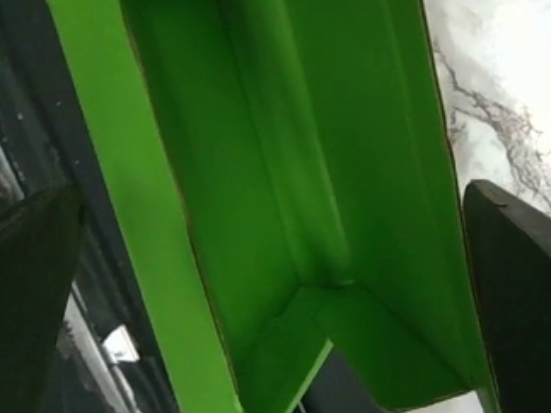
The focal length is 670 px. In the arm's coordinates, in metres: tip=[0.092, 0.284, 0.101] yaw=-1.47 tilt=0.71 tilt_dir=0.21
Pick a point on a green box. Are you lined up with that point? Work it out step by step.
Green box: at (255, 74)
Spot straight below the gripper: (295, 137)
Error right in the picture ≈ -0.013 m
Error up in the picture ≈ 0.020 m
Picture right, in the arm's axes = (cos(yaw), sin(yaw)) = (cos(-1.47), sin(-1.47)) = (0.101, -0.995)
Picture up, in the arm's axes = (-sin(yaw), cos(yaw)) = (0.995, 0.101)
Move = error right × picture right + error up × picture up = -0.013 × (0.101, -0.995) + 0.020 × (0.995, 0.101) = (0.019, 0.015) m
Goal = tip + move = (0.092, 0.284) + (0.019, 0.015) = (0.111, 0.299) m
Length of the move = √(0.019² + 0.015²) = 0.024 m
Lined up (within 0.02 m)? 0.024 ≥ 0.02, so no
